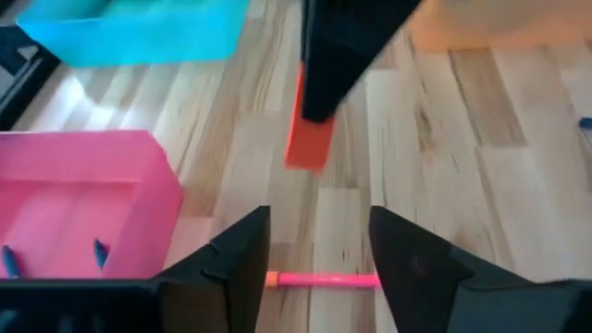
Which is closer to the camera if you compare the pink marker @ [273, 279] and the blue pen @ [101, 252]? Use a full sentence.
The nearer to the camera, of the pink marker @ [273, 279] and the blue pen @ [101, 252], is the pink marker.
